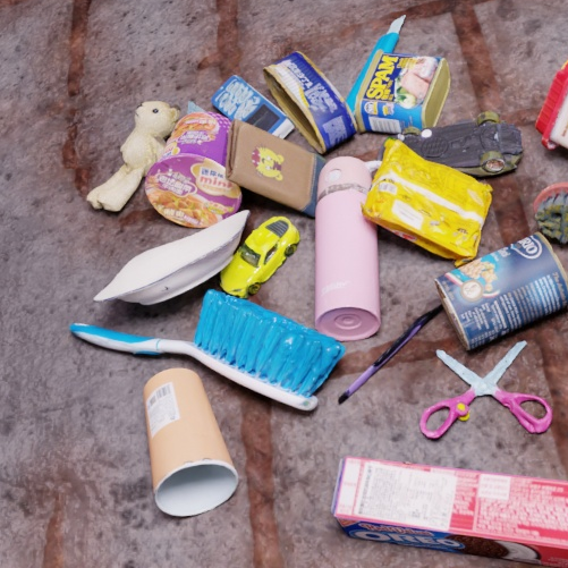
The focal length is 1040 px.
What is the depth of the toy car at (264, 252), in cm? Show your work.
Endpoints: (292, 221), (224, 291)
Real span ≈ 10.6 cm
Apparent span = √((292 - 224)² + (291 - 221)²) = 98 px
Depth = focal length × real span / apparent span = 1040 × 10.6 / 98 = 112.5 cm
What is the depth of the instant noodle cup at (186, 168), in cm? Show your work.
Endpoints: (198, 108), (198, 228)
Real span ≈ 13.7 cm
Apparent span = 228 - 108 = 120 px
Depth = focal length × real span / apparent span = 1040 × 13.7 / 120 = 118.7 cm
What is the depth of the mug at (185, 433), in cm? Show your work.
Endpoints: (154, 375), (206, 511)
Real span ≈ 13.9 cm
Apparent span = √((206 - 154)² + (511 - 375)²) = 146 px
Depth = focal length × real span / apparent span = 1040 × 13.9 / 146 = 99.0 cm
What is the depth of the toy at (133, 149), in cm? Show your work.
Endpoints: (165, 102), (104, 210)
Real span ≈ 15.1 cm
Apparent span = √((165 - 104)² + (210 - 102)²) = 124 px
Depth = focal length × real span / apparent span = 1040 × 15.1 / 124 = 126.6 cm
